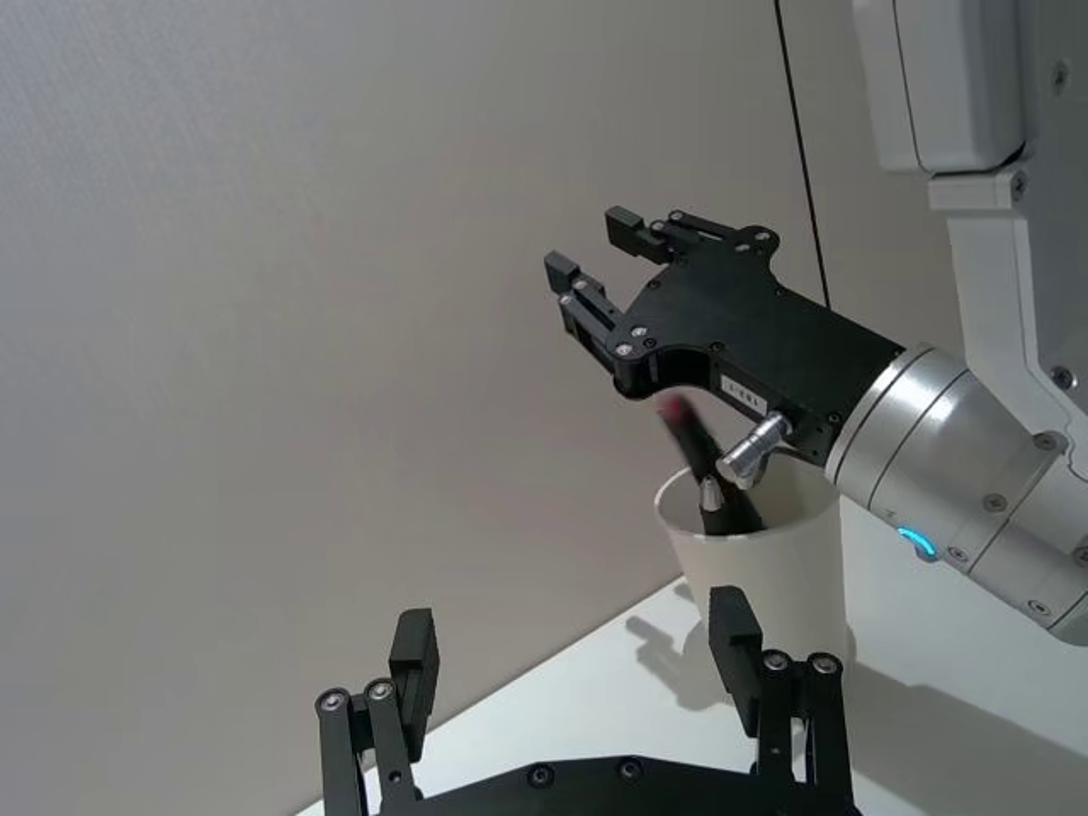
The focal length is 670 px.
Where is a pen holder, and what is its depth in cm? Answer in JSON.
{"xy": [787, 565], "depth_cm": 29.2}
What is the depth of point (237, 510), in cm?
34.1
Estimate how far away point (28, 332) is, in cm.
29.2
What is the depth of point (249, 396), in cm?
33.7
